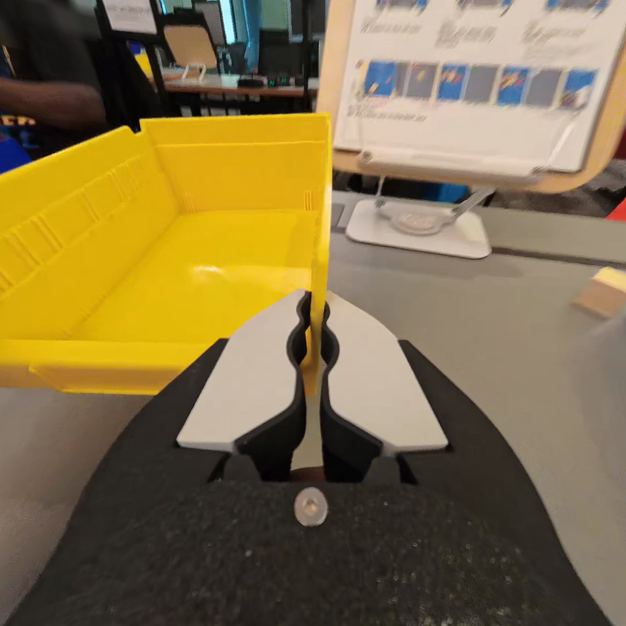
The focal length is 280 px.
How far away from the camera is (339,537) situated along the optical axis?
0.04 metres

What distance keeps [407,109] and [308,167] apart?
14.2 centimetres

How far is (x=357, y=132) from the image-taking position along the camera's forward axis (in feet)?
1.15

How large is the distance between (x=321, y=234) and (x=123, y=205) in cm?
25.7

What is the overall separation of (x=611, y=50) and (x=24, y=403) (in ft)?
2.20

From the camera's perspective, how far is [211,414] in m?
0.07

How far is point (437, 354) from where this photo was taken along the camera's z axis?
0.953 feet

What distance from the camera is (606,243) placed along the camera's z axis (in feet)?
1.49

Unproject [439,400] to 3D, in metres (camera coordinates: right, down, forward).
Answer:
(0.034, 0.023, 0.074)

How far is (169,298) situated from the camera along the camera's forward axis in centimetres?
24.9

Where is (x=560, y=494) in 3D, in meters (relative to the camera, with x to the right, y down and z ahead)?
(0.180, 0.132, 0.199)

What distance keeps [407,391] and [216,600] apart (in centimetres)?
5.8

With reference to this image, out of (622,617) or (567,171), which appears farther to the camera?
(567,171)

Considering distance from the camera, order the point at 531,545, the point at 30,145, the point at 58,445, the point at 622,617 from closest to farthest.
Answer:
1. the point at 531,545
2. the point at 622,617
3. the point at 58,445
4. the point at 30,145

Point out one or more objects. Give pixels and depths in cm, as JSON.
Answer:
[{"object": "white stand", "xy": [420, 227], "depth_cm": 46.9}]

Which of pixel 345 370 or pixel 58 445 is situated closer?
pixel 345 370

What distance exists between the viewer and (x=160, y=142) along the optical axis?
31.8 centimetres

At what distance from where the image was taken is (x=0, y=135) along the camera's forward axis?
0.85 metres
